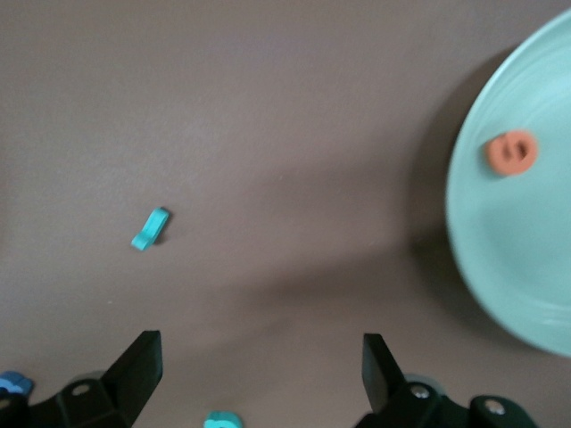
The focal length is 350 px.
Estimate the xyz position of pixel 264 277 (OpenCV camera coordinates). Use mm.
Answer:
(-15, 40, 223)

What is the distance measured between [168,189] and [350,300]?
0.136 metres

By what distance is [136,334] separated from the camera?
0.233 metres

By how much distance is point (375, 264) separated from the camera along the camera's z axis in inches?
8.63

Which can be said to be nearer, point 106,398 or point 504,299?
point 106,398

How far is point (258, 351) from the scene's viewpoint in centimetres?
23.2

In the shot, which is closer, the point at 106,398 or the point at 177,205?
the point at 106,398

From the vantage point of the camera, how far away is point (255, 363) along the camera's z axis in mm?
233

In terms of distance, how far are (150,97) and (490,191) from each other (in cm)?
21.1

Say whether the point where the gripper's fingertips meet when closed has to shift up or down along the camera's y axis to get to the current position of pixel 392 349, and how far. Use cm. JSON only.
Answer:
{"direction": "down", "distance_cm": 2.9}

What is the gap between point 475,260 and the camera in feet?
0.654

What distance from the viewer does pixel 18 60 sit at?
0.678 feet

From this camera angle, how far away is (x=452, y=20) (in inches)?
7.67

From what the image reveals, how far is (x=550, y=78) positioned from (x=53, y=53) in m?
0.288

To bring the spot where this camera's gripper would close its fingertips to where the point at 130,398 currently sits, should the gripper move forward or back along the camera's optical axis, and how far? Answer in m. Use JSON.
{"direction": "back", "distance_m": 0.044}

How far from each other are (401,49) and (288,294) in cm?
16.3

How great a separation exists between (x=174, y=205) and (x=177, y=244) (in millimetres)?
25

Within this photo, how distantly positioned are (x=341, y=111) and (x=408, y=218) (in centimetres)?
7.7

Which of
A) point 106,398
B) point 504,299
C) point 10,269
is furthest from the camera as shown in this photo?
point 10,269

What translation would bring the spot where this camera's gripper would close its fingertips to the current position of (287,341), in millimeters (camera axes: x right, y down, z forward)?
(11, 24, 66)

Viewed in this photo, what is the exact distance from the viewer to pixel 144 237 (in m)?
0.207

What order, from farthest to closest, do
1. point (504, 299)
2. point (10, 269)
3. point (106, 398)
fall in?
point (10, 269) → point (504, 299) → point (106, 398)

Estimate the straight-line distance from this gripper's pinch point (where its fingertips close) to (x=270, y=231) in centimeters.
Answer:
7.4

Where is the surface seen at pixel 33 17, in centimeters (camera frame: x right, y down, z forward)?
(-15.0, -11.7, 20.3)

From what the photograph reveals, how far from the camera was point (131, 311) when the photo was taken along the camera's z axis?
0.230 m

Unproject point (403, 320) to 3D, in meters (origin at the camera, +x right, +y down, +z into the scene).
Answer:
(0.076, 0.069, 0.225)

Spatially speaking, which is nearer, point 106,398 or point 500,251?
point 106,398
